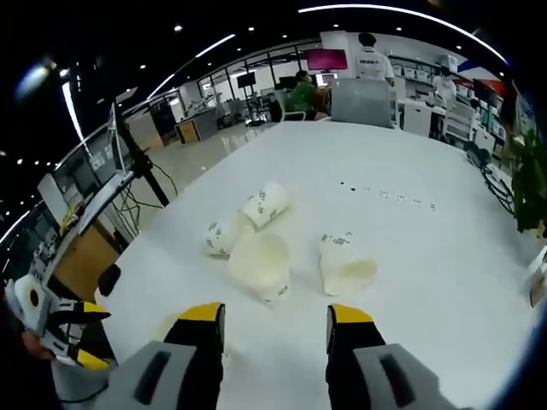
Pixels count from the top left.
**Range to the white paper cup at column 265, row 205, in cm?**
31.5 centimeters or so.

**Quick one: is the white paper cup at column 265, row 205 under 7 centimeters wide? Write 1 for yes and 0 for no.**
1

